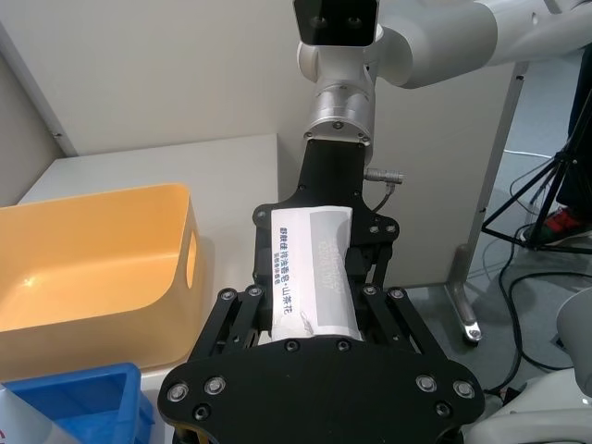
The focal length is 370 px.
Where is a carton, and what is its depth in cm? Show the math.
Pixel: (313, 268)
Edge pixels: (272, 274), (346, 273)
Size in the image = √((346 - 272)² + (274 - 273)²) = 74 px
Physical size ≈ 3.0 cm
Distance from the camera = focal length × physical size / size in the image = 370 × 3.0 / 74 = 15.0 cm
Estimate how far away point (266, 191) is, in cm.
68.9
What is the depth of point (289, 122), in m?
0.877
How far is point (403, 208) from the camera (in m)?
1.115
